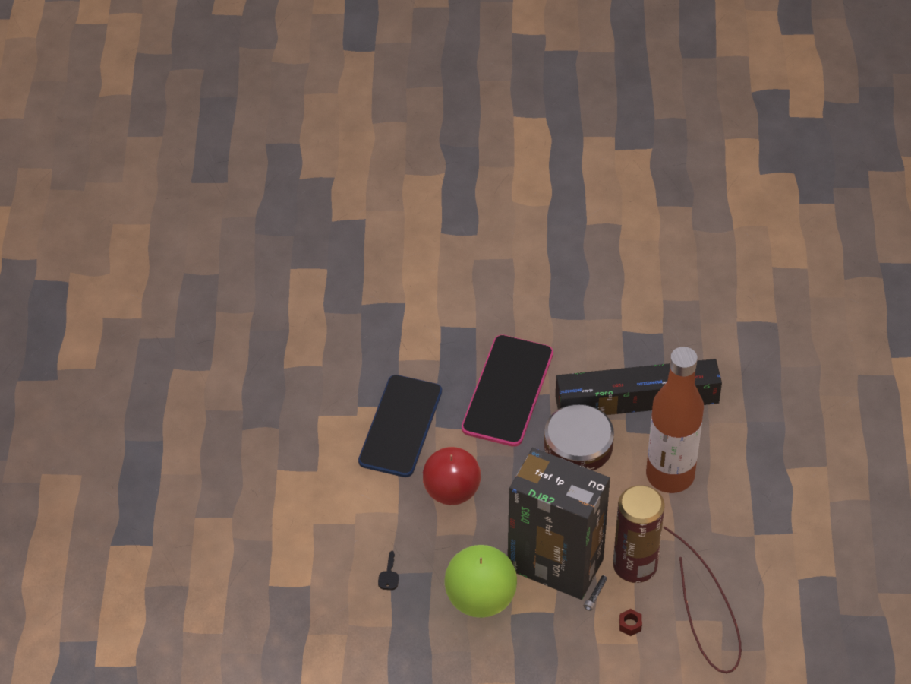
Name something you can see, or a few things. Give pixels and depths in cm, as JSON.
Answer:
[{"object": "can", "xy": [638, 533], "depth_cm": 267.2}]

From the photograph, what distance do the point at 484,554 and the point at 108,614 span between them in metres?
0.448

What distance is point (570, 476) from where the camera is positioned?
264.5cm

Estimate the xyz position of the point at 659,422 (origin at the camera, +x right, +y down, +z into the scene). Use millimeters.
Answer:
(239, 94, 2742)

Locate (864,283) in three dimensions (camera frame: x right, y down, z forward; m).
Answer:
(0.532, -0.076, 3.039)

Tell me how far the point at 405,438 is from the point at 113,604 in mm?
411

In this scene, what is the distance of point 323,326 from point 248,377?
0.123 meters

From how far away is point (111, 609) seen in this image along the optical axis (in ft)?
8.991

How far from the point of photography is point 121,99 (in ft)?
10.668

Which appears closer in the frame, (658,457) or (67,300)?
(658,457)

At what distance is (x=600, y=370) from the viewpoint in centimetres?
289.9

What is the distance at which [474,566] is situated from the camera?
105.64 inches

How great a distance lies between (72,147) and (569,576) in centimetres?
97.5

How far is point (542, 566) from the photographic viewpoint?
2729 mm

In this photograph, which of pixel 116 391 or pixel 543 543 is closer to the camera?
pixel 543 543

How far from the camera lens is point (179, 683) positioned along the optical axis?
2.679m

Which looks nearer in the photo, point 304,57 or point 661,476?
point 661,476

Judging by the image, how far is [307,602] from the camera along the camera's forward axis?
2745 mm
